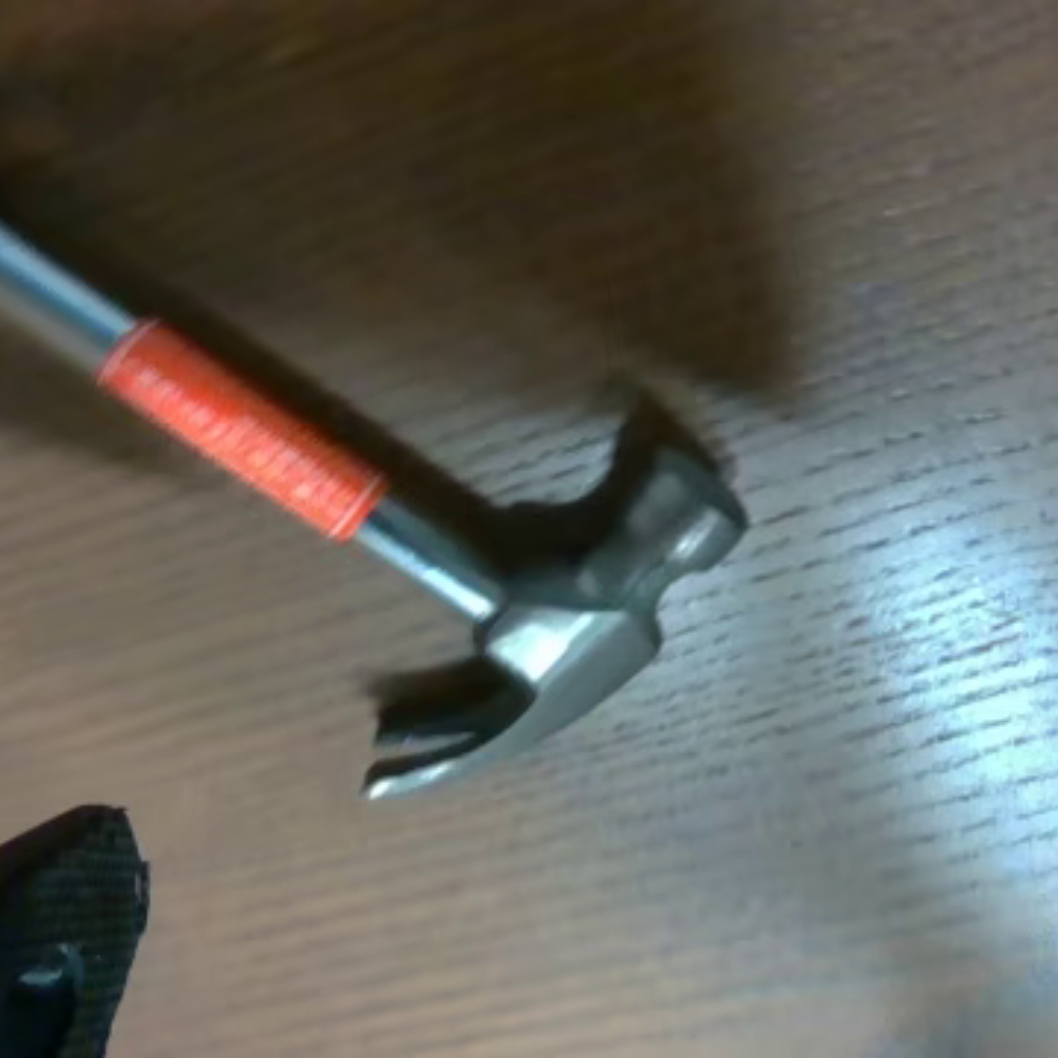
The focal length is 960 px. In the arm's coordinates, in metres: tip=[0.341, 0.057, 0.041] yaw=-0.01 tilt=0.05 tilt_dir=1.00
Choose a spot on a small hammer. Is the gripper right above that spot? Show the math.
Small hammer: pixel (565, 636)
Going straight down, the gripper lands at: (597, 667)
Error right in the picture ≈ -0.004 m
Error up in the picture ≈ 0.005 m
Picture right, in the arm's axes = (cos(yaw), sin(yaw)) = (cos(-0.01), sin(-0.01)) = (1.000, -0.010)
Picture up, in the arm's axes = (-sin(yaw), cos(yaw)) = (0.010, 1.000)
Move = error right × picture right + error up × picture up = -0.004 × (1.000, -0.010) + 0.005 × (0.010, 1.000) = (-0.004, 0.005) m
Goal = tip + move = (0.341, 0.057) + (-0.004, 0.005) = (0.337, 0.062) m
Length of the move = √((-0.004)² + 0.005²) = 0.006 m
Lined up (within 0.02 m)? 0.006 < 0.02, so yes
